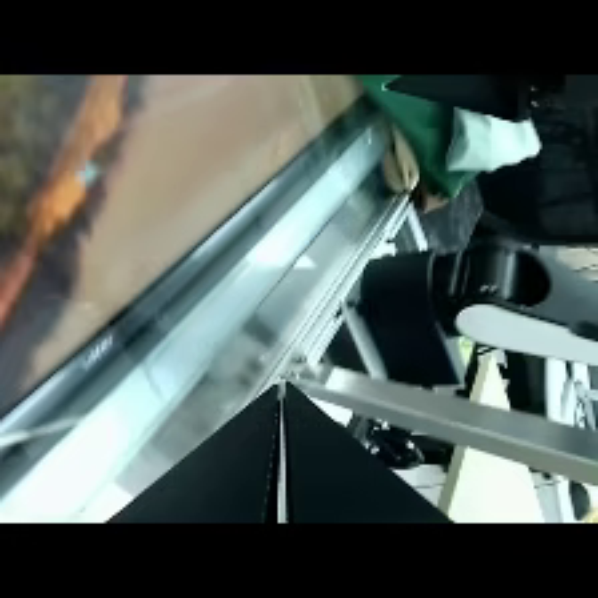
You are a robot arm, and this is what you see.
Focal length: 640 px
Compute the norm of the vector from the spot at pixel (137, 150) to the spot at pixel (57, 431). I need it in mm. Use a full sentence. Measured in 3D, the distance from the spot at pixel (137, 150) to the spot at pixel (57, 431) is 192mm.
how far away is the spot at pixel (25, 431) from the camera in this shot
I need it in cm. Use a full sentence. Along the camera's viewing axis, the spot at pixel (25, 431) is 33.1cm out.
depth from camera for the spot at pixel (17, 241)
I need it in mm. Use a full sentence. Measured from the camera, the spot at pixel (17, 241) is 343mm away.
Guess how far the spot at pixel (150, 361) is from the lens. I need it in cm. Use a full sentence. From where the picture was taken, the spot at pixel (150, 361) is about 41.0cm away.
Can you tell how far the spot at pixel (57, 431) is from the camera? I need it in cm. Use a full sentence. The spot at pixel (57, 431) lies at roughly 34.7cm from the camera.
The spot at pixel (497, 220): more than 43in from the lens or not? yep
